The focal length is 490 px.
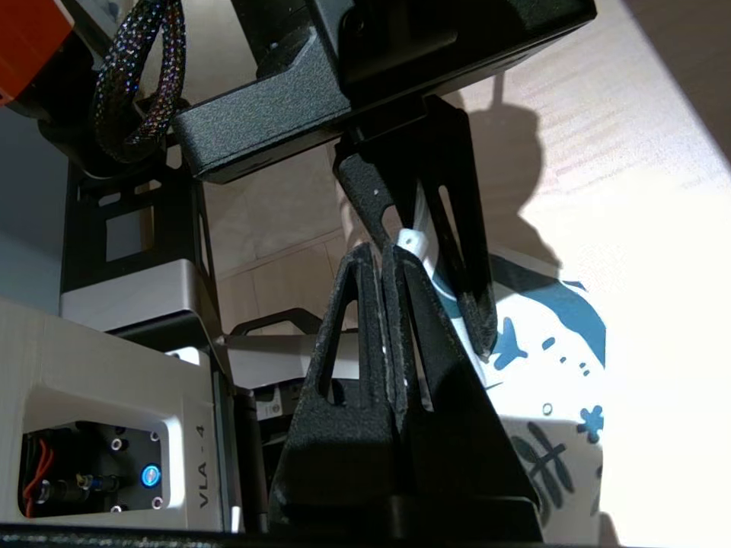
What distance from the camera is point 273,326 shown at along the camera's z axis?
0.944 metres

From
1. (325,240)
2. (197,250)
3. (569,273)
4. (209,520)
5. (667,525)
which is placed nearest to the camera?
(667,525)

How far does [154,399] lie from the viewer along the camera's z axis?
0.340 m

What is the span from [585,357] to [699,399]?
48 mm

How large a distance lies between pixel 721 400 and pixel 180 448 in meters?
0.333

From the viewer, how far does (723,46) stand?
0.975 feet

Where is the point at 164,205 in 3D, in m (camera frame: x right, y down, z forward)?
(-0.210, -0.072, 0.503)

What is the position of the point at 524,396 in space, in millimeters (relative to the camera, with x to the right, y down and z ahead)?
(77, 60, 244)

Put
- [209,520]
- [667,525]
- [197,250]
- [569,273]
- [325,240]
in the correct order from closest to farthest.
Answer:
[667,525] → [569,273] → [209,520] → [197,250] → [325,240]

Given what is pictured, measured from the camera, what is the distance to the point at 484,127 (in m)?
0.324

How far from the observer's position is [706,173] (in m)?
0.269

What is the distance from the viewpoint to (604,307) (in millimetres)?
253

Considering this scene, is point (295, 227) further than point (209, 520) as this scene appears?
Yes

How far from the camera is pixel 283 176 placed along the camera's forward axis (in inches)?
54.54

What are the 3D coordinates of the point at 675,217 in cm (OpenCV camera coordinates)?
(16.1, -3.0, 26.4)

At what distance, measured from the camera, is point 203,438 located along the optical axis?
392mm

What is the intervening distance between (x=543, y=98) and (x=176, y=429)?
0.347 metres

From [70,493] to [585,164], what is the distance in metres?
0.450

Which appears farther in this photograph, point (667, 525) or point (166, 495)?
point (166, 495)

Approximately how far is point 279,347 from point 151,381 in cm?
54.4

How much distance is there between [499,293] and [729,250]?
0.361 ft

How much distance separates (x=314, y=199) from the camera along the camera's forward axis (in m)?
1.316

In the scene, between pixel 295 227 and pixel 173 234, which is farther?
pixel 295 227
